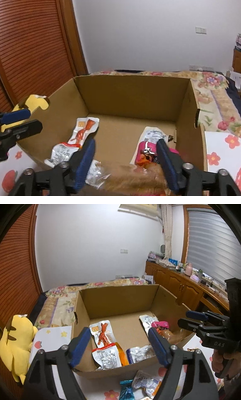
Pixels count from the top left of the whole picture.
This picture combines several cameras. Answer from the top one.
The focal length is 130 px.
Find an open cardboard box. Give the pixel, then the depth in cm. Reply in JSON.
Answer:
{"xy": [133, 94], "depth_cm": 30.6}

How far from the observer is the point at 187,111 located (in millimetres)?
216

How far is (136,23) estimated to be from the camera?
65.43 inches

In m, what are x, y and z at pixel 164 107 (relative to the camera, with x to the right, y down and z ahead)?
(0.106, 0.021, 0.294)

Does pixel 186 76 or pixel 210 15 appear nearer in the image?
pixel 186 76

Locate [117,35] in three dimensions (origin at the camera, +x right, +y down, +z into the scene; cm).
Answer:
(-5.8, -99.0, 185.3)

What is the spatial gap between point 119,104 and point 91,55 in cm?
208.9

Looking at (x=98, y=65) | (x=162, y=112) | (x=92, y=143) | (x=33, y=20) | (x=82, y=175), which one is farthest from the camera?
(x=98, y=65)

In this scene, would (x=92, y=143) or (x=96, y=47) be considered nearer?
(x=92, y=143)

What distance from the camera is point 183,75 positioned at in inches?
42.20

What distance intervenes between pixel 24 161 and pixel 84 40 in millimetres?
2193

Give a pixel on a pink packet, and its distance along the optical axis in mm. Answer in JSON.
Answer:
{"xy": [148, 152], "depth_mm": 205}

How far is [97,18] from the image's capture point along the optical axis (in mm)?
1769

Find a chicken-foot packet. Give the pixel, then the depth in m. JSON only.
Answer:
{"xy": [83, 131], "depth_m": 0.309}

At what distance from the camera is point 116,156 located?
0.25 m

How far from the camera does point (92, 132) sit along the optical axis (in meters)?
0.30

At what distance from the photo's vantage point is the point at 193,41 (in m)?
1.52

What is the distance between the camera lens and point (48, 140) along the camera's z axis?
0.26 meters

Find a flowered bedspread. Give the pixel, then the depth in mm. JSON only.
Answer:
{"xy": [212, 94], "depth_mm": 807}

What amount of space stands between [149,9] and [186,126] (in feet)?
6.09

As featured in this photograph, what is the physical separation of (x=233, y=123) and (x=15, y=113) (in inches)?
36.50
